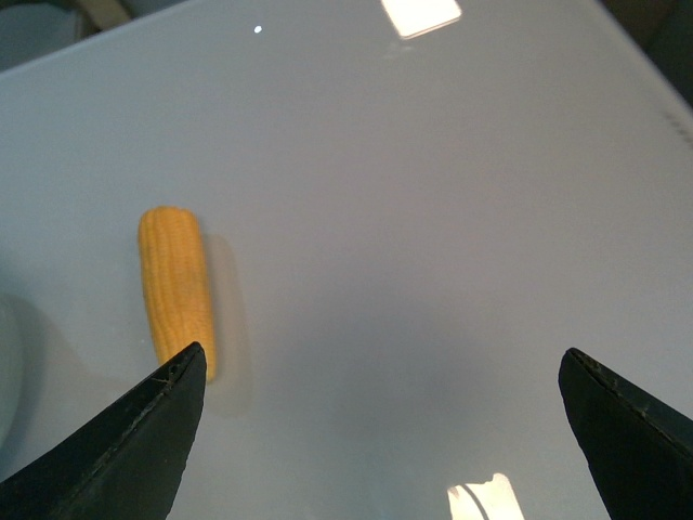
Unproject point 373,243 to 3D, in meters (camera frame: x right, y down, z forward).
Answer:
(0.023, -0.019, 0.377)

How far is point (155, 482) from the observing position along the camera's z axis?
7.9cm

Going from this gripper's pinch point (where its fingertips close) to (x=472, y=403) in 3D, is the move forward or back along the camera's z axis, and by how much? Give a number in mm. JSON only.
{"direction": "forward", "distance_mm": 216}

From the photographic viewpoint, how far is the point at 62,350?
0.376 m

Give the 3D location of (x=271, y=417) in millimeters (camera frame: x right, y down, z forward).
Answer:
(-58, 117, 329)

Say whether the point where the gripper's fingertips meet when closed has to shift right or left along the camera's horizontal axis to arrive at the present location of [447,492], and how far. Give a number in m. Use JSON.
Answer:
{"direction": "right", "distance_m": 0.062}

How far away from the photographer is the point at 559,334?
1.073 ft

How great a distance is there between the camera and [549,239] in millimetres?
359

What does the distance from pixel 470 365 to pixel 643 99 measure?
0.307 m

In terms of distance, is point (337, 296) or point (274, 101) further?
point (274, 101)

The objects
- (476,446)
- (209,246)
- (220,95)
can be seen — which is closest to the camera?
(476,446)

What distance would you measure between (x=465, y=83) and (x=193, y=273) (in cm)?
32.2

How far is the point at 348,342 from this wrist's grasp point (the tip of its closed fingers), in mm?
248

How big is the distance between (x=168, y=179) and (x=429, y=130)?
26.4cm

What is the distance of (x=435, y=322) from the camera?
0.344 meters

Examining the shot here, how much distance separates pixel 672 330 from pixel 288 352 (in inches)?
11.46

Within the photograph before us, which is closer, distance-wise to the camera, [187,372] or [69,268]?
[187,372]

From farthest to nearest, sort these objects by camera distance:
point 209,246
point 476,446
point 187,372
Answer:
point 209,246
point 476,446
point 187,372

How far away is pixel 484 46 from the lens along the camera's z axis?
0.452 m

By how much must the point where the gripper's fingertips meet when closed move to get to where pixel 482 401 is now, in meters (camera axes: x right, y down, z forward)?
(0.092, 0.078, 0.216)

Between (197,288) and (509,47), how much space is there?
1.291 feet

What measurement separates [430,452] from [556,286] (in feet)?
0.532

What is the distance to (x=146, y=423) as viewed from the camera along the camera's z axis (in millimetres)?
74

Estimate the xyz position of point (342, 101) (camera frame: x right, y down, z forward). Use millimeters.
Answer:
(-4, -171, 448)

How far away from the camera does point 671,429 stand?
72 mm

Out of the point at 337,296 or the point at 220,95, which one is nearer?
the point at 337,296

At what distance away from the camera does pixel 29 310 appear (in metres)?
0.399
